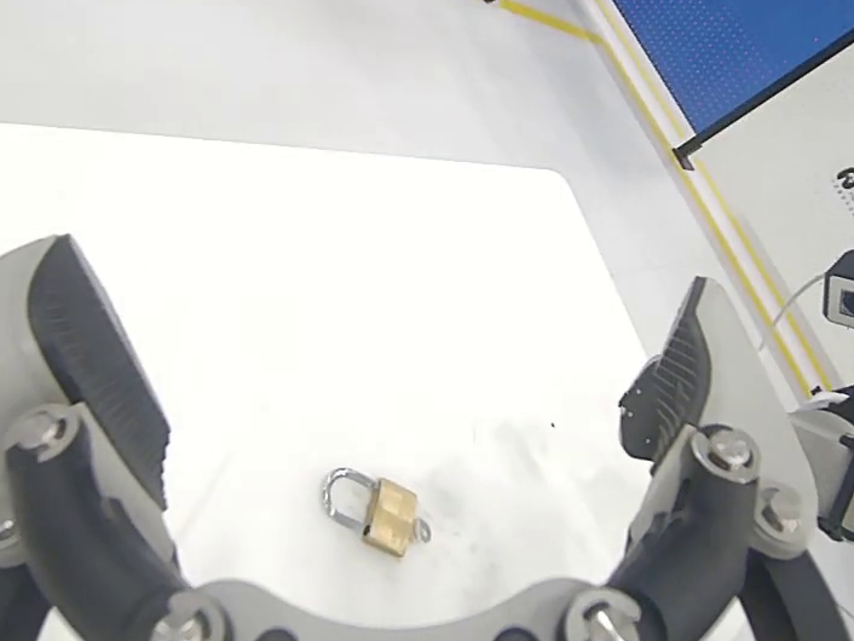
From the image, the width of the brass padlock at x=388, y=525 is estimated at 43 millimetres.
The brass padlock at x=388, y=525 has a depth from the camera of 410 millimetres.
